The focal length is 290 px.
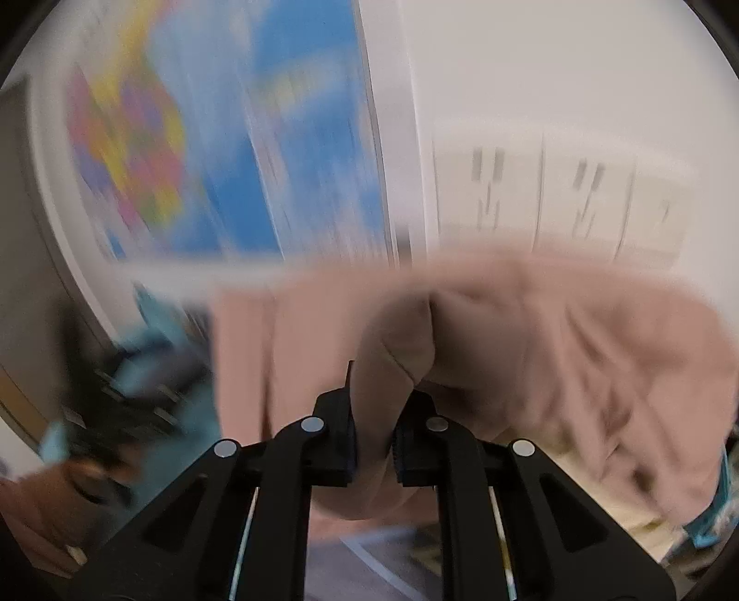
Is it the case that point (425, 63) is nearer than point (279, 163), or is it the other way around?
point (425, 63)

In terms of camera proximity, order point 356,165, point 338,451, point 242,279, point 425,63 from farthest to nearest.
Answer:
point 242,279, point 356,165, point 425,63, point 338,451

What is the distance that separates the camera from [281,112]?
0.762 ft

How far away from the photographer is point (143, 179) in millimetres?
345

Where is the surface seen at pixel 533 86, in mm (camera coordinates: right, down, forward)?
(130, -170, 151)

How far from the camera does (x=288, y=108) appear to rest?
229 mm

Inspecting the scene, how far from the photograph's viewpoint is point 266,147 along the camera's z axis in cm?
26.1

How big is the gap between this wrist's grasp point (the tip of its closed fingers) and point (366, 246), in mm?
189

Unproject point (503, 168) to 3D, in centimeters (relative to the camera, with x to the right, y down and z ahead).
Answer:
(11.0, -10.9, 20.1)

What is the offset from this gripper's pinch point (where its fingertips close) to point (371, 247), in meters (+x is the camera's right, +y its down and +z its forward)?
(0.000, -0.090, 0.164)

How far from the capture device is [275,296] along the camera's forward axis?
0.210m

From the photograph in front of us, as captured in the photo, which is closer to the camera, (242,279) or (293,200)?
(293,200)

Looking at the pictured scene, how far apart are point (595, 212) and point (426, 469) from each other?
250mm

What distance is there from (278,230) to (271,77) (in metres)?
0.181

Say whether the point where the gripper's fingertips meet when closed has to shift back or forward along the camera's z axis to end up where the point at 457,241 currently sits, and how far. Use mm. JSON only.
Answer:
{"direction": "forward", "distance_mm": 125}

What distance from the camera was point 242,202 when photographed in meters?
0.315

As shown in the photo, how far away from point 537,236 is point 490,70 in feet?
0.497

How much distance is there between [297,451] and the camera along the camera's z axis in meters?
0.065

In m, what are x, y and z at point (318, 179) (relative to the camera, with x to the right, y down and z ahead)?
(-0.053, -0.122, 0.267)

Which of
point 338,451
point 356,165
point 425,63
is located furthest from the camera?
point 356,165

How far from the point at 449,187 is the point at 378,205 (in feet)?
0.233

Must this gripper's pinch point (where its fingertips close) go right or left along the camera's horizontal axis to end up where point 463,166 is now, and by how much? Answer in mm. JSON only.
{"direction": "right", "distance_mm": 78}

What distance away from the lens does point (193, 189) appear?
0.327 meters

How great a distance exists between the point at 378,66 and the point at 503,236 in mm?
189

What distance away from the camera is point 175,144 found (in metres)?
0.288

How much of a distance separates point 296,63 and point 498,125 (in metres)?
0.195

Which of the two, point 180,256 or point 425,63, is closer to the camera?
point 425,63
